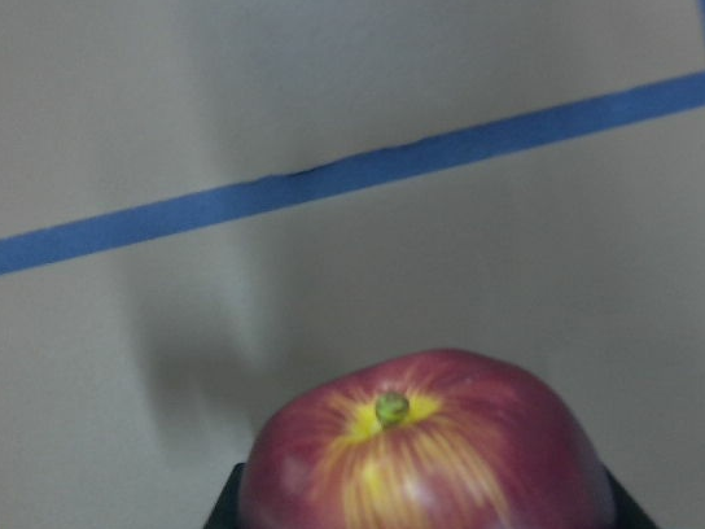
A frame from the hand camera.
Question: distance camera the spot at pixel (x=211, y=488)
Measure in centimetres. Just the number.
Answer: 18.3

Question: How far into the scene is the spot at pixel (x=147, y=9), counting from the camera (centimetres)? Just the number.
Answer: 17.2

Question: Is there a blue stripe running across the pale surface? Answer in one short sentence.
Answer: Yes, a blue stripe runs across the pale surface.

Question: Report the depth value at the spot at pixel (x=301, y=422). Measure in centimetres. Just the number.
Answer: 13.9

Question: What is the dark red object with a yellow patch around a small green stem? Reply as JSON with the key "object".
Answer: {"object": "apple"}

Question: What distance separates the maroon apple near (x=425, y=473) from the camera (centimetres)? Just the number.
Answer: 11.9

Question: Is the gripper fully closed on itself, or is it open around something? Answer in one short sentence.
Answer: The gripper is open around something, with its dark fingers apart on either side.

